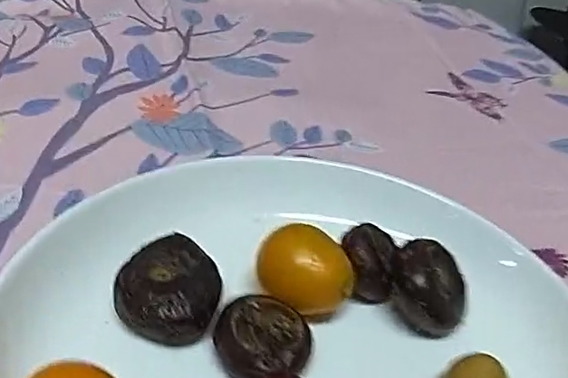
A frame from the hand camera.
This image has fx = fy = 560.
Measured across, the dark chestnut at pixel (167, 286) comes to 4.2 centimeters.
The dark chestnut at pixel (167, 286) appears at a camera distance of 20.9 centimeters.
